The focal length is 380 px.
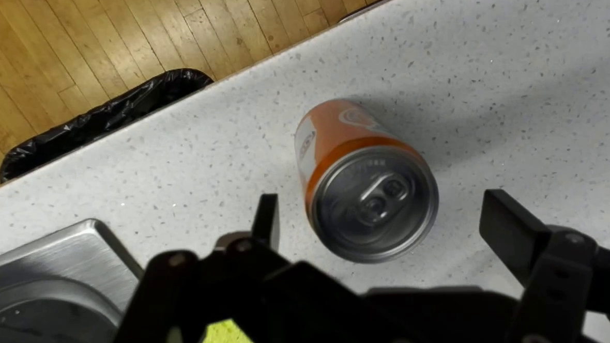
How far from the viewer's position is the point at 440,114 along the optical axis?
253mm

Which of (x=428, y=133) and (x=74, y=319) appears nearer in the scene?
(x=428, y=133)

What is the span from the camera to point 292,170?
0.26 m

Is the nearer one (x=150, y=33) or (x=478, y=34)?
(x=478, y=34)

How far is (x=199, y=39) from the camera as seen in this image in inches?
39.54

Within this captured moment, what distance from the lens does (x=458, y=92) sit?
0.816 ft

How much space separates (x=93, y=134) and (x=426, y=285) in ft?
1.76

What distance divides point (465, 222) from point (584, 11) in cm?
15.7

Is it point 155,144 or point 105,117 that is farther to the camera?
point 105,117

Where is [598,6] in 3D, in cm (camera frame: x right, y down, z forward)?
(18.5, -10.4, 23.6)

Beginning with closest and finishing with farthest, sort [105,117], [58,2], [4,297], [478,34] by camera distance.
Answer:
[478,34] < [4,297] < [105,117] < [58,2]

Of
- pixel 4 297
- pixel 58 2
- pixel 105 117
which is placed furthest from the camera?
pixel 58 2

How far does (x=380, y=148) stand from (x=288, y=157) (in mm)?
113

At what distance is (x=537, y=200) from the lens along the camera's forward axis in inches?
11.10

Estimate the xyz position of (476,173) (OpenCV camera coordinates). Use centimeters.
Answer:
(12.3, 0.1, 27.0)

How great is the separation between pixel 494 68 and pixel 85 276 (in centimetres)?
31.2

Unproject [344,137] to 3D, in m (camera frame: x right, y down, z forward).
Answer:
(0.017, -0.015, 0.163)

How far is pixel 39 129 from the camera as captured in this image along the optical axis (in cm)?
106.1

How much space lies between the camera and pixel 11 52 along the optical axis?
98.7 centimetres

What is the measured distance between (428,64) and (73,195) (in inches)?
9.66

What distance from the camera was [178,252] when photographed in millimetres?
111

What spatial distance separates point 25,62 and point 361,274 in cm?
110.9

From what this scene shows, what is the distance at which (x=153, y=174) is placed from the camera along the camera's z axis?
9.85 inches
